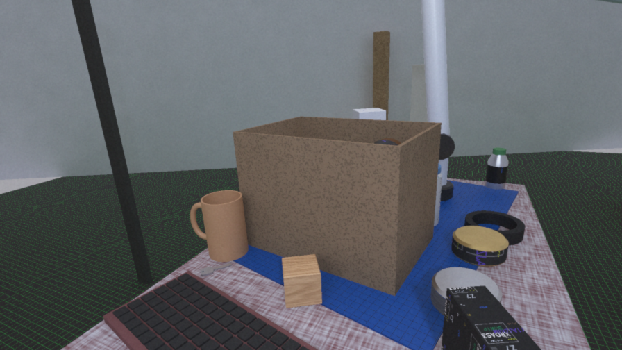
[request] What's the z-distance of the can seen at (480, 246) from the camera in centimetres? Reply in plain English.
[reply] The can seen at (480, 246) sits about 52.6 cm away.
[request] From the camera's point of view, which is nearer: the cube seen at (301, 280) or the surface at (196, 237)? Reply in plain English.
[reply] Should be the cube seen at (301, 280).
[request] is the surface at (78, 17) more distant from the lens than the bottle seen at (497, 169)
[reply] Yes.
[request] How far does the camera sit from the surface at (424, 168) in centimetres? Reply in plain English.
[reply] I'd say 51.3 cm.
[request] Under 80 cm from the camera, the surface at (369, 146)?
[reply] Yes.
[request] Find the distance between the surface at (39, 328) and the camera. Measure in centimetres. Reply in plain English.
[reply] Its depth is about 161.1 cm.
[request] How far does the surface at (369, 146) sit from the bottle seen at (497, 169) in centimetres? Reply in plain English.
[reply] About 57.0 cm.
